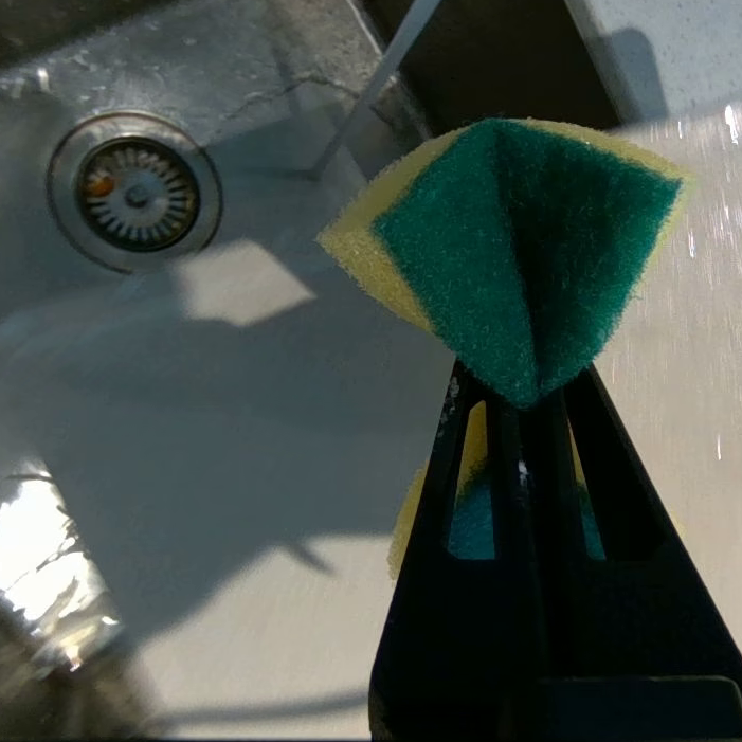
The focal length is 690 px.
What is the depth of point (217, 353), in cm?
54.1
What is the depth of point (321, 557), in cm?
55.0
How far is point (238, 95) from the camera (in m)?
0.55
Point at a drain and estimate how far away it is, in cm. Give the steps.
Pixel: (132, 175)
Edges: (58, 218), (208, 160)
Span in pixels = sqrt((208 - 58)^2 + (218 - 160)^2) = 161 px
Physical span: about 11.8 cm
Distance = focal length * physical span / span in pixels = 690 * 11.8 / 161 = 50.6 cm
